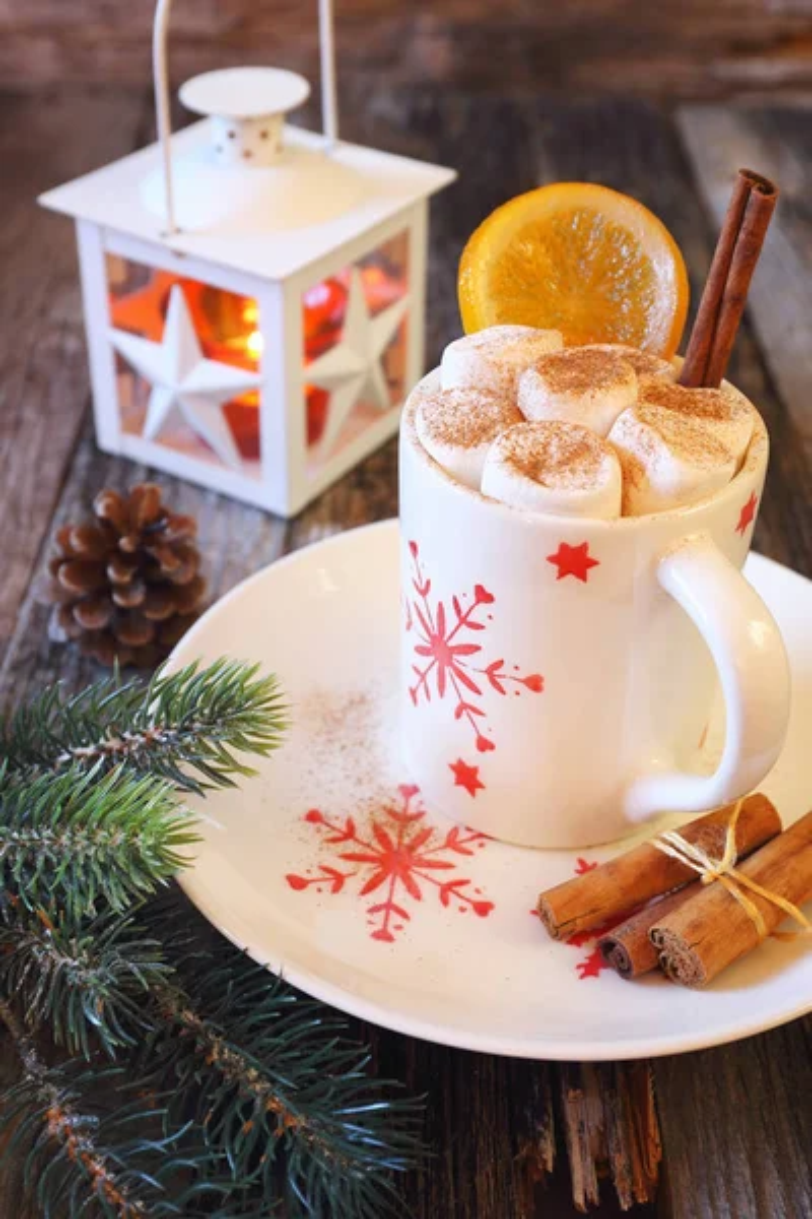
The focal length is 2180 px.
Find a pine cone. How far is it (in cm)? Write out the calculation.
Location: (126, 580)
Edges: (102, 663), (153, 484)
Apparent size = √((153 − 102)² + (663 − 484)²) = 186 px
Real size ≈ 6.1 cm
Depth = focal length × real size / apparent size = 2180 × 6.1 / 186 = 71.5 cm
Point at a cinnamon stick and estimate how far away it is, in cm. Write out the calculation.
Location: (650, 870)
Edges: (543, 921), (774, 809)
Apparent size = √((774 − 543)² + (921 − 809)²) = 257 px
Real size ≈ 6.6 cm
Depth = focal length × real size / apparent size = 2180 × 6.6 / 257 = 56.0 cm
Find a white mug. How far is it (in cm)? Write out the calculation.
Location: (579, 657)
Edges: (404, 612), (786, 710)
Apparent size = √((786 − 404)² + (710 − 612)²) = 394 px
Real size ≈ 10.1 cm
Depth = focal length × real size / apparent size = 2180 × 10.1 / 394 = 55.9 cm
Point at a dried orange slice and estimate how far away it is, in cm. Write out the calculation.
Location: (577, 269)
Edges: (463, 250), (687, 287)
Apparent size = √((687 − 463)² + (287 − 250)²) = 227 px
Real size ≈ 6.2 cm
Depth = focal length × real size / apparent size = 2180 × 6.2 / 227 = 59.5 cm
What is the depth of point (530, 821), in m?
0.589
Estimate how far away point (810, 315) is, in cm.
94.7
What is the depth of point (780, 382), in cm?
89.1
